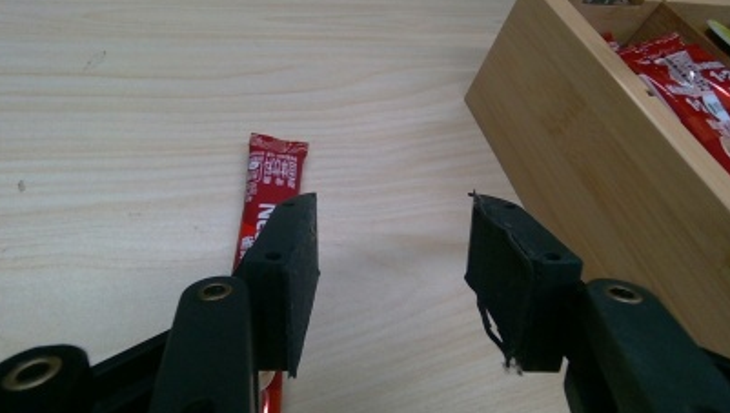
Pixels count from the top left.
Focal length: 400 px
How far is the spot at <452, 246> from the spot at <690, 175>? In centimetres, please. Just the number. 9.0
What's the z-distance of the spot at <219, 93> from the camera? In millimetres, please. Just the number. 205
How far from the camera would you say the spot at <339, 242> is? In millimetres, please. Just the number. 171
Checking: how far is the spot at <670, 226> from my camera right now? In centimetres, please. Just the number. 13.7
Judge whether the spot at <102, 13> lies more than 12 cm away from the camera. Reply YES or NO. YES
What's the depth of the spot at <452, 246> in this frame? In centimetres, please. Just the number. 18.2
